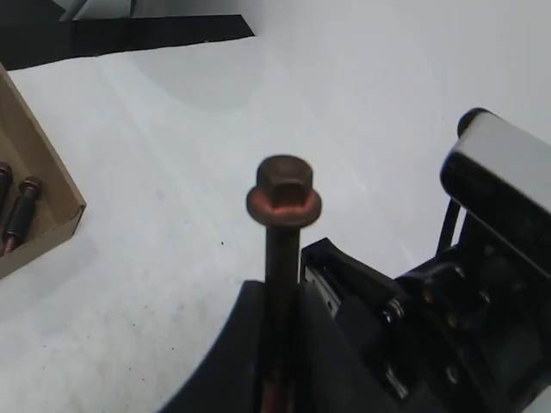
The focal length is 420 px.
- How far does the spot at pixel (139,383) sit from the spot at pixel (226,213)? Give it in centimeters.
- 19.8 cm or so.
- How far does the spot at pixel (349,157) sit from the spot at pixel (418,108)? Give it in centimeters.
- 12.8 cm or so.
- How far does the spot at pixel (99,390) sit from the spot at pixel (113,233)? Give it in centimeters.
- 13.3 cm or so.
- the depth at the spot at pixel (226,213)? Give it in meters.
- About 0.480 m.
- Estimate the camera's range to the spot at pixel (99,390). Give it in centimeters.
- Roughly 31.5 cm.
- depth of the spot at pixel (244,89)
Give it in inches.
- 25.3 in or so.
